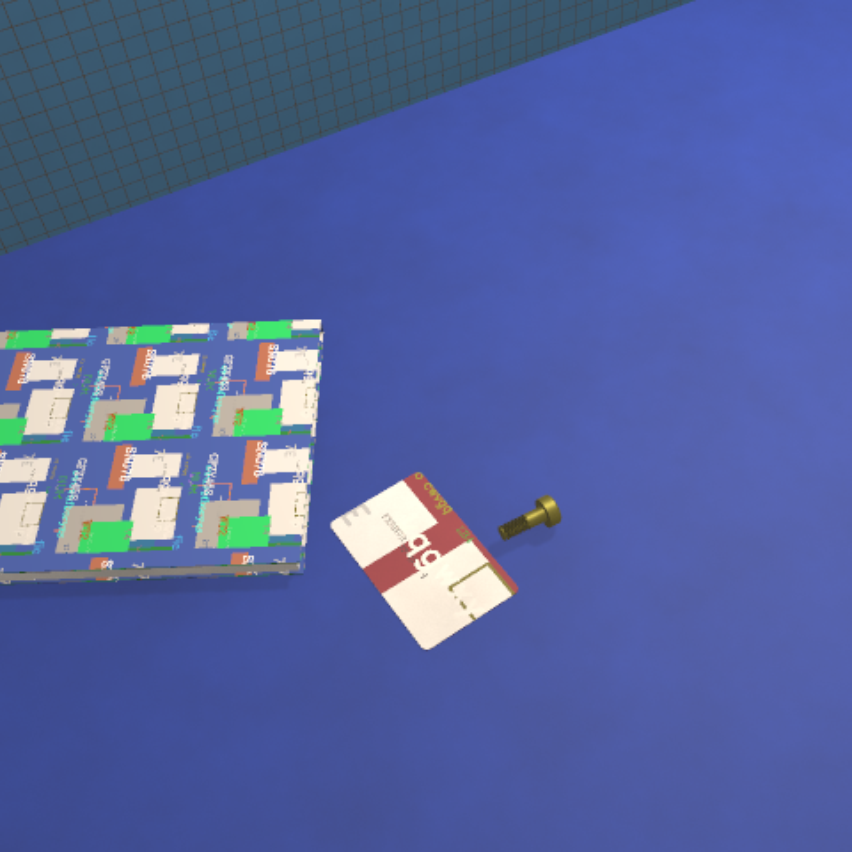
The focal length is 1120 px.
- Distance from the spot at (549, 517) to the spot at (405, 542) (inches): 2.8
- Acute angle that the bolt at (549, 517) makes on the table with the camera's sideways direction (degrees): 27
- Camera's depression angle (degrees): 52
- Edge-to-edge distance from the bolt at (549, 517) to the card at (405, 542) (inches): 0.4
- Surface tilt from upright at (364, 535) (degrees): 90
